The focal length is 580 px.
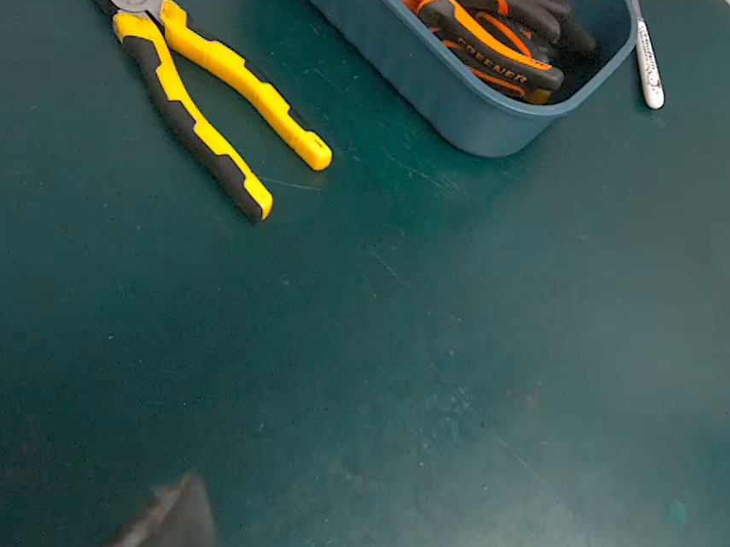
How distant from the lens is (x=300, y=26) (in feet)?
1.155

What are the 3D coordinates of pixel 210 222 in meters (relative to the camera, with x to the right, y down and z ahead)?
(-0.071, -0.025, 0.295)

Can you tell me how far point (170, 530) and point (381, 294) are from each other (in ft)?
0.678

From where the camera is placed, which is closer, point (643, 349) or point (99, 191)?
point (99, 191)

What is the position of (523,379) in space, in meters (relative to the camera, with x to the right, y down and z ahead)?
(0.084, 0.052, 0.300)

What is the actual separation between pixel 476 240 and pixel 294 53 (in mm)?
149

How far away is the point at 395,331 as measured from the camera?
0.967 ft

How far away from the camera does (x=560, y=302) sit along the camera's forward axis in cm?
32.1

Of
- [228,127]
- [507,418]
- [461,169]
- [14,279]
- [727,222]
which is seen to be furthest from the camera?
[727,222]

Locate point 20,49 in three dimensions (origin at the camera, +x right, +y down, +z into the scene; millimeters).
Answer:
(-162, -104, 307)

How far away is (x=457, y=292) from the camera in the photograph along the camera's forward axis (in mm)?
310

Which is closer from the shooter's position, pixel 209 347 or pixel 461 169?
pixel 209 347

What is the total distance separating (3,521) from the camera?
9.50 inches

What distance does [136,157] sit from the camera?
30.0 cm

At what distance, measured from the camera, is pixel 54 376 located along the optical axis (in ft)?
0.853

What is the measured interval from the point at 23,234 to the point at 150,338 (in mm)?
67

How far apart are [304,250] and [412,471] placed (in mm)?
111

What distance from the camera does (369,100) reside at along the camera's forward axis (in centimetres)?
34.3

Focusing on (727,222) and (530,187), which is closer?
(530,187)

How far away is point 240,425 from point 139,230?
0.095 metres

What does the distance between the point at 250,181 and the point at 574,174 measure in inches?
8.02

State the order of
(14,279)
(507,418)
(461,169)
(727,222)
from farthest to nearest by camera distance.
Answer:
1. (727,222)
2. (461,169)
3. (507,418)
4. (14,279)

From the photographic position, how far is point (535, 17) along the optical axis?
0.325 m
